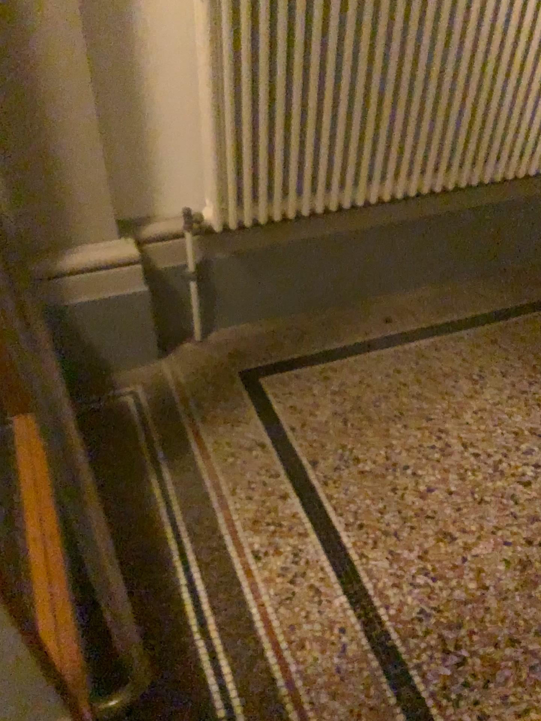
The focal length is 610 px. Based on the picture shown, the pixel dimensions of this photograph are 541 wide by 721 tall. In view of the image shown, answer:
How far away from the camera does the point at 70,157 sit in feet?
4.94

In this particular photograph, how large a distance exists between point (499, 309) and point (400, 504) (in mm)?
989

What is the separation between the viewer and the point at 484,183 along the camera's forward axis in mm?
2037

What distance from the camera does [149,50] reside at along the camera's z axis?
4.93ft

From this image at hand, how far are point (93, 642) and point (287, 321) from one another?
1297 millimetres

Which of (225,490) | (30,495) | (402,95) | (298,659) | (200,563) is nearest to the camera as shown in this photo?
(30,495)

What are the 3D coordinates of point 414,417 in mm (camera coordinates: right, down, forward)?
(431, 190, 1801)

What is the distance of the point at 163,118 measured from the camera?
5.34 ft

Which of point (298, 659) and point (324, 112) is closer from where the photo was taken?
point (298, 659)

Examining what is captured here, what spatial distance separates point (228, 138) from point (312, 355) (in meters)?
0.74

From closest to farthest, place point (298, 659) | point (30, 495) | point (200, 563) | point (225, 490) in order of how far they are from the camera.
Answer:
point (30, 495)
point (298, 659)
point (200, 563)
point (225, 490)

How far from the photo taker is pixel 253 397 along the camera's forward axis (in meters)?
1.85

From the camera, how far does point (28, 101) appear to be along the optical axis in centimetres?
138

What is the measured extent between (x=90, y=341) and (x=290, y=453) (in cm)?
68

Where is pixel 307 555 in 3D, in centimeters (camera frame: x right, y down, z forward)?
(9, 48, 145)

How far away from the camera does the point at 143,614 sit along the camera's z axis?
1.33 metres

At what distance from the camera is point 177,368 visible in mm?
1936

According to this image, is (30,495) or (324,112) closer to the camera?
(30,495)

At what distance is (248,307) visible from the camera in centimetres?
206

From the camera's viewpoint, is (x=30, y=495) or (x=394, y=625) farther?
(x=394, y=625)

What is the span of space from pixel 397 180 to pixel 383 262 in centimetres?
36

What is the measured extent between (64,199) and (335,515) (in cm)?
107

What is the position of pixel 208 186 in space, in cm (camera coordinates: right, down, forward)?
(-18, -49, 178)
